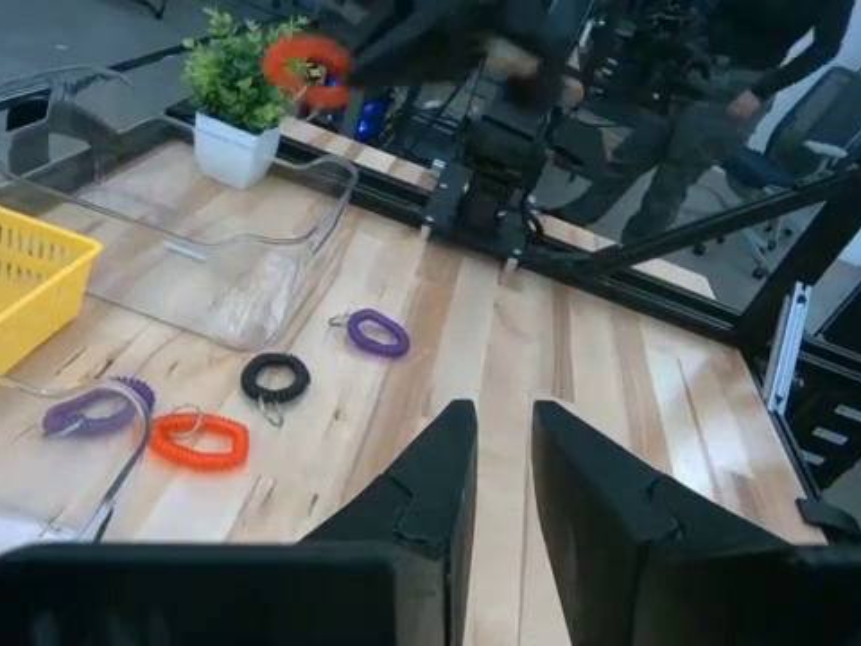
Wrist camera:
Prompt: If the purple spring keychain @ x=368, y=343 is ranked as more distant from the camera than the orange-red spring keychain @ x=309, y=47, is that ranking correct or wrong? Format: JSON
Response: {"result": "correct"}

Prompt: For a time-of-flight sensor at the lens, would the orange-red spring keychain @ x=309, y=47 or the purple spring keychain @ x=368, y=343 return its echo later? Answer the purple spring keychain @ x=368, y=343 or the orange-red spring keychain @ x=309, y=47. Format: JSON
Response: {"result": "the purple spring keychain"}

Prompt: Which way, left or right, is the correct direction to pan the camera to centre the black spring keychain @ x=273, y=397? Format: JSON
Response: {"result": "left"}

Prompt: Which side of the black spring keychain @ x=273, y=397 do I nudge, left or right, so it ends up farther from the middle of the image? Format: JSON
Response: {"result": "right"}

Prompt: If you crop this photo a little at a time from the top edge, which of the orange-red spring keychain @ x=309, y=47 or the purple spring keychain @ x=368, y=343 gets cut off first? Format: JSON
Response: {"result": "the orange-red spring keychain"}

